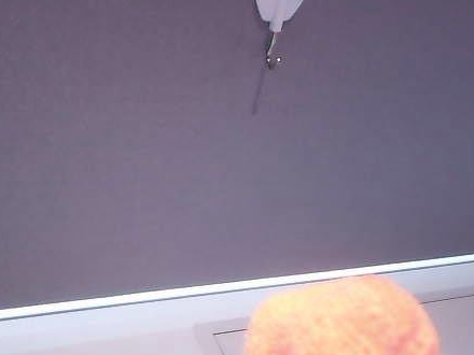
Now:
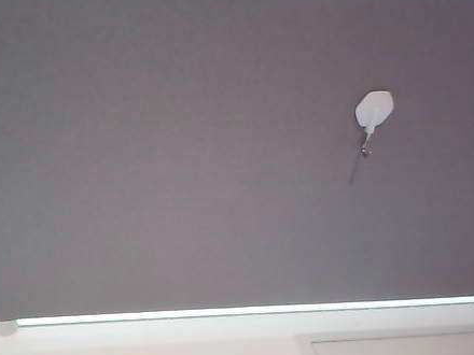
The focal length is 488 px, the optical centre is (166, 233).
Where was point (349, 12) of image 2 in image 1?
out of view
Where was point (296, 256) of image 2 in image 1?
[189, 220]
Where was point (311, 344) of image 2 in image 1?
[214, 336]
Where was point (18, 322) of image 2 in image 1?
out of view
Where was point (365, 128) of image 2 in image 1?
[270, 24]
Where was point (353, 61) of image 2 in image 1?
out of view
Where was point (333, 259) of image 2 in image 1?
[236, 223]
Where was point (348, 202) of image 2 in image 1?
[252, 142]
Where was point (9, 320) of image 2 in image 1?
out of view
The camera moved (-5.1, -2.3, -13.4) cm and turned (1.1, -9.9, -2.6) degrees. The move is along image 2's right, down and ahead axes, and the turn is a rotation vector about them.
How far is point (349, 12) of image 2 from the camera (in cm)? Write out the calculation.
Match in image 1: out of view, so can't triangulate
Depth by eye: about 33.8 cm
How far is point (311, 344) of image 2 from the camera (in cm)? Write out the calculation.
Match in image 1: (214, 336)
Lens distortion: small
Without the rotation = (214, 336) rotated by (-1.1, 9.9, 2.6) degrees = (297, 353)
Shift in x = 297 - 311 = -14 px
Pixels from centre = 297 - 166 = 131 px
Depth = (focal length * move right - pixels from centre * move ahead) / shift = (488 * (-5.1) - 131 * (-13.4)) / (-14) = (-2488.8 - (-1755.4)) / (-14) = -733.4 / (-14) = 52.4 cm
